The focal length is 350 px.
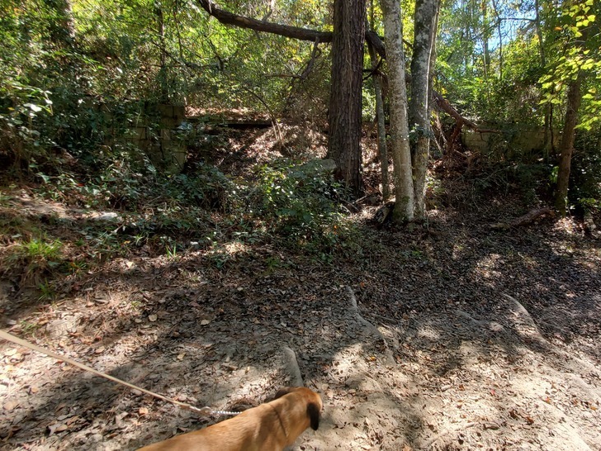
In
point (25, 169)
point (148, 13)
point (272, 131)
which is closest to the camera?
point (25, 169)

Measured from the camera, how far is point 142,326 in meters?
3.27

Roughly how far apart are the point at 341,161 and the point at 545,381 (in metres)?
5.22

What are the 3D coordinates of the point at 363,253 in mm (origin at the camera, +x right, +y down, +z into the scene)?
(1004, 423, 5209)

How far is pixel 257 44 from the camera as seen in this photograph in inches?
309

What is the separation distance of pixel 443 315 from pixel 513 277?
220cm

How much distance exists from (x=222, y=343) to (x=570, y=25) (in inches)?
358

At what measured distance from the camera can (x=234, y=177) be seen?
642 cm

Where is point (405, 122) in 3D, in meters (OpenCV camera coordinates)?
(1.82, -1.74, 5.67)

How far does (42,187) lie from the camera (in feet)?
15.4

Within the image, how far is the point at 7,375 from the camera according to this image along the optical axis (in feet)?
8.83

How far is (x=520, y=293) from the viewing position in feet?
15.5

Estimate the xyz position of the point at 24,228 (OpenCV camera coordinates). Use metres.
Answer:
(-2.50, 0.03, 3.87)

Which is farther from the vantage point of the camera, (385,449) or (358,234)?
(358,234)

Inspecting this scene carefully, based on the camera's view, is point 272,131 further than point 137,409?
Yes

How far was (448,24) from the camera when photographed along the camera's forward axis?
48.2ft

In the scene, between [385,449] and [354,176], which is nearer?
[385,449]

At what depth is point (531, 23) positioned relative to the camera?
9642 mm

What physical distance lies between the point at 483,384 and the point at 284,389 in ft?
6.02

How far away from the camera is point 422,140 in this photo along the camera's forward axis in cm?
596

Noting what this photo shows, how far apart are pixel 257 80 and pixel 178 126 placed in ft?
5.72

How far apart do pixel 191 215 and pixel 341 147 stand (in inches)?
135

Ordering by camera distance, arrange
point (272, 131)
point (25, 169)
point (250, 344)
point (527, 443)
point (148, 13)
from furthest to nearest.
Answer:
point (272, 131) > point (148, 13) > point (25, 169) > point (250, 344) > point (527, 443)
